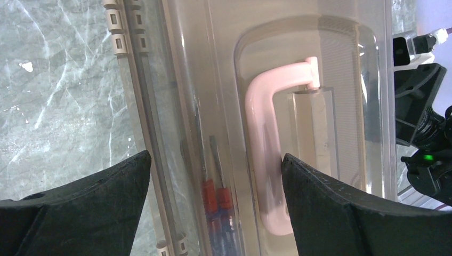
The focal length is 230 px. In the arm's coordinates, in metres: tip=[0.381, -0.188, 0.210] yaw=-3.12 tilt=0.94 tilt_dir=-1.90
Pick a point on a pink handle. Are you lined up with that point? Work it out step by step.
Pink handle: pixel (266, 160)
Where the gripper would land if lowered vertically: (216, 156)
Offset right in the picture: about 0.027 m
Offset up in the picture: about -0.002 m
Picture right, in the arm's axes = (cos(yaw), sin(yaw)) = (cos(-3.12), sin(-3.12)) = (-1.000, -0.022)
Picture up, in the arm's axes = (-sin(yaw), cos(yaw)) = (0.022, -1.000)
Move = offset right * picture right + offset up * picture up = 0.027 * (-1.000, -0.022) + (-0.002) * (0.022, -1.000) = (-0.027, 0.001) m
Target = tip + move = (0.381, -0.188) + (-0.027, 0.001) = (0.354, -0.187) m
Length of the move = sqrt((-0.027)^2 + 0.001^2) = 0.027 m
Lined up (within 0.02 m)? 0.027 >= 0.02, so no
